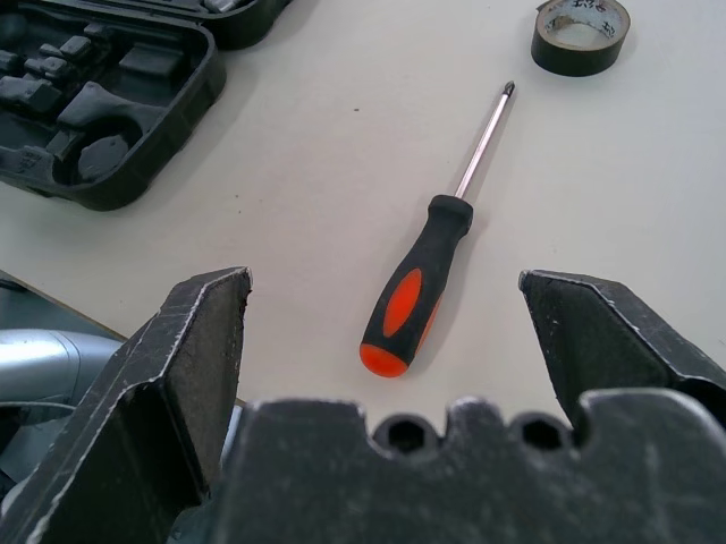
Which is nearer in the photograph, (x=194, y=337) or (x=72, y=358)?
(x=194, y=337)

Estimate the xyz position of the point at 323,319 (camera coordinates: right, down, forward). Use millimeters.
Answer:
(-16, 23, 214)

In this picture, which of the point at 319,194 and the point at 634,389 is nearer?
the point at 634,389

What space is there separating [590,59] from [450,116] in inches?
3.21

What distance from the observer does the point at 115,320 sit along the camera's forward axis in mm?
241

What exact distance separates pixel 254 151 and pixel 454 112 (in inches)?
4.67

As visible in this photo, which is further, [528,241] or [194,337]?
[528,241]

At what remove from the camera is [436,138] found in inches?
9.79

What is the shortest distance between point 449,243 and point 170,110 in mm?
178

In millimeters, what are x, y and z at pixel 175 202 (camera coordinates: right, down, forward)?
(-106, -40, 261)

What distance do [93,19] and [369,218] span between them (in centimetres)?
26.6

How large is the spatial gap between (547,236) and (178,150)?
223 mm

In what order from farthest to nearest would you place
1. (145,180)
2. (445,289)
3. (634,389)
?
(145,180) > (445,289) > (634,389)

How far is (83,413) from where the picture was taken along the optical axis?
0.055m

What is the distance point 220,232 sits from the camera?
245 millimetres

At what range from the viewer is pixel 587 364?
77 mm

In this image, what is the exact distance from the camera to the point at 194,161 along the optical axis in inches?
10.76

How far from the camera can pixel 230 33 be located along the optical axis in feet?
0.988

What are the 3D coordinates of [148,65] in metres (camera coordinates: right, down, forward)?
(-0.141, -0.139, 0.301)

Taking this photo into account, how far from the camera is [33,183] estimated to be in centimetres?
25.8

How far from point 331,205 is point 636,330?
0.190m

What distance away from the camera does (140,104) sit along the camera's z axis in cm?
27.2

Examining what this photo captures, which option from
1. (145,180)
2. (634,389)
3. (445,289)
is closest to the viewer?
(634,389)
